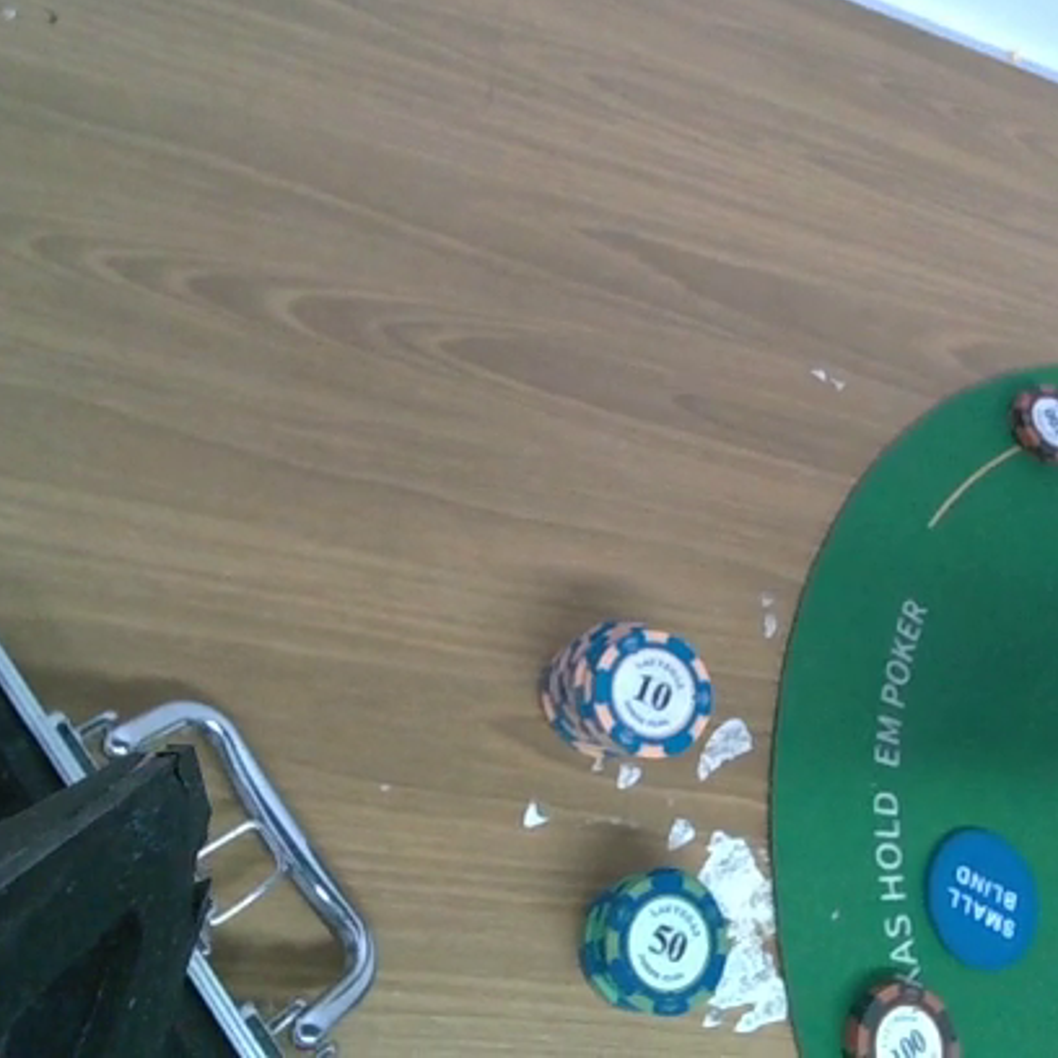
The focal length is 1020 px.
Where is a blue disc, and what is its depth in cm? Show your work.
Location: (984, 890)
Edges: (982, 831), (982, 968)
Span in the image = 968 - 831 = 137 px
Real span ~ 4.8 cm
Depth = focal length * real span / span in the image = 1020 * 4.8 / 137 = 35.7 cm
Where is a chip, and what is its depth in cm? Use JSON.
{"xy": [895, 1020], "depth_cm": 34.3}
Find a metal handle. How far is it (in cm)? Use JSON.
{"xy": [154, 727], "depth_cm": 29.1}
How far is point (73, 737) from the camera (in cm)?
27.4
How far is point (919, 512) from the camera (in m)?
0.450
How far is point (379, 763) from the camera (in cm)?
32.8
